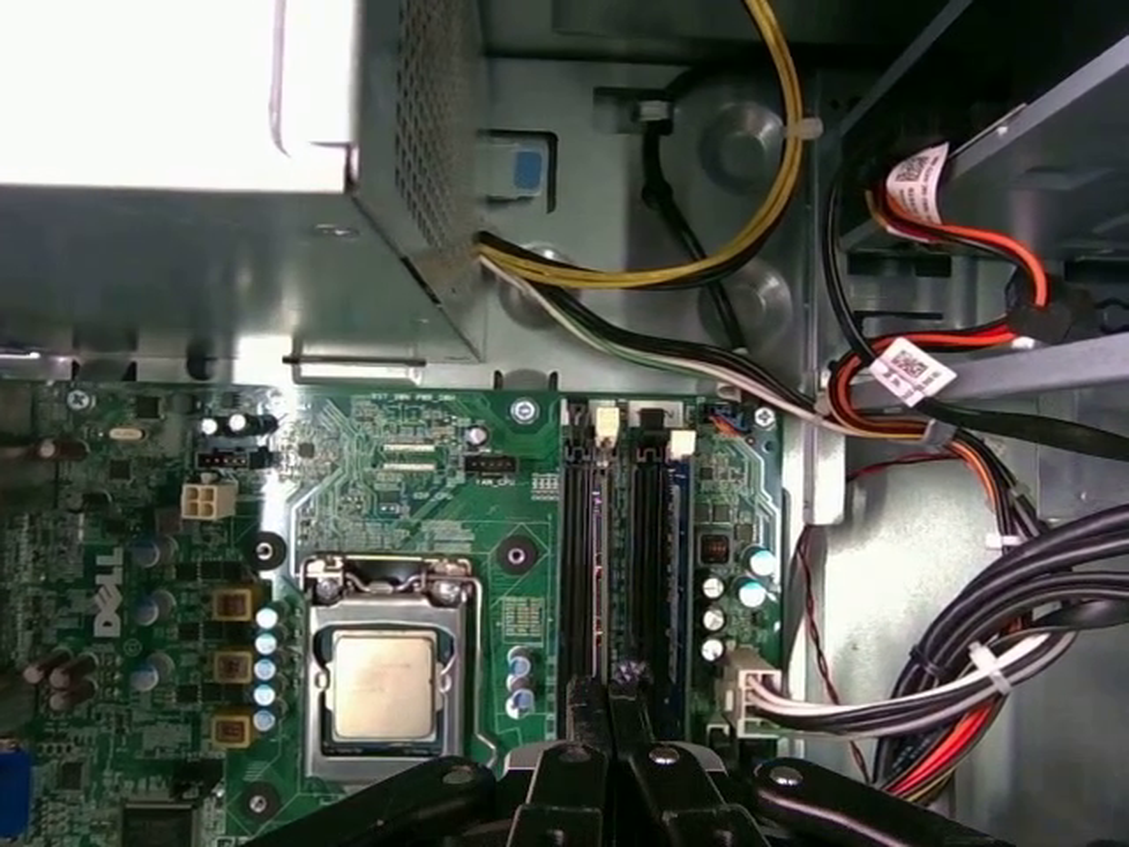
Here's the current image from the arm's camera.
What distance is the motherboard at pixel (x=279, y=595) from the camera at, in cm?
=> 20.6 centimetres.
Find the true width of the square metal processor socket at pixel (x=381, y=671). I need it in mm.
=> 30 millimetres.
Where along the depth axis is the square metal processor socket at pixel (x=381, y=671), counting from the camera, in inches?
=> 8.0 inches.
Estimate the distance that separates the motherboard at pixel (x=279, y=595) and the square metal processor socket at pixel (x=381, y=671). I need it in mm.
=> 38 millimetres.
